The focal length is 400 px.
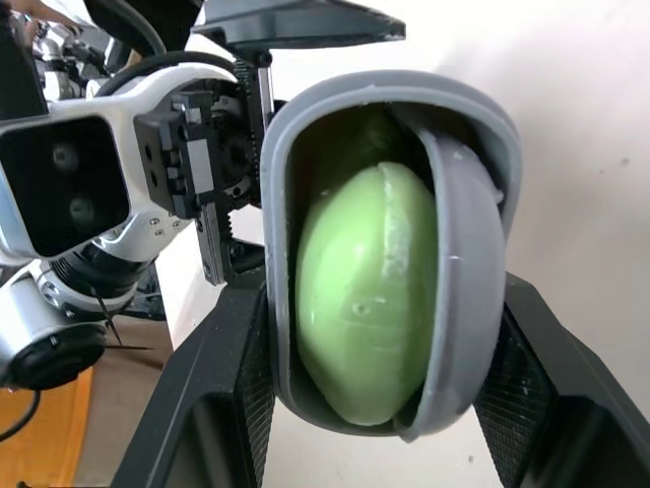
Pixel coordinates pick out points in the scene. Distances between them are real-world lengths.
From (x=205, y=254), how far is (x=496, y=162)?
0.11 m

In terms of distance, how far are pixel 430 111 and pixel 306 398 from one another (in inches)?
2.18

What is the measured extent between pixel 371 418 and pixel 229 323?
0.03 m

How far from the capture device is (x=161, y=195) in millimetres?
147

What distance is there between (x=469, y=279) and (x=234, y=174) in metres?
0.11

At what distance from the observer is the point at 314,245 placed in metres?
0.06

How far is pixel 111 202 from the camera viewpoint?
0.429ft

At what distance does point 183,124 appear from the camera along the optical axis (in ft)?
0.43

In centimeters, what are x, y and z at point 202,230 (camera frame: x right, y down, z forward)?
(-4.6, -0.5, 14.7)

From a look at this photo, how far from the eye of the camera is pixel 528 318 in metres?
0.07

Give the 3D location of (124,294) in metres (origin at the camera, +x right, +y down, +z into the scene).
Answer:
(-0.144, 0.035, 0.280)

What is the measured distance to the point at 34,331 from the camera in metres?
0.26

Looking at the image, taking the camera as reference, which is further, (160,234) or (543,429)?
(160,234)

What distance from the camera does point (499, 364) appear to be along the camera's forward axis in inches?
2.65

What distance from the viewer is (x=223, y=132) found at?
143 mm

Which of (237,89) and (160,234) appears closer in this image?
(237,89)

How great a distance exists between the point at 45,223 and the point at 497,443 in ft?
0.44

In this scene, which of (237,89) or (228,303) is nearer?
(228,303)

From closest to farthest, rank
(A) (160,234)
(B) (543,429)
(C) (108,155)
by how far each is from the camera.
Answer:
(B) (543,429) → (C) (108,155) → (A) (160,234)

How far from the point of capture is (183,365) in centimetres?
6.1

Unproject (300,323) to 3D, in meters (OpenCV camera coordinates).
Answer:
(-0.005, 0.013, 0.066)

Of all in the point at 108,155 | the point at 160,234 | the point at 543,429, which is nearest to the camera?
the point at 543,429

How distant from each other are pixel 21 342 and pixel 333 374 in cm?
28.7
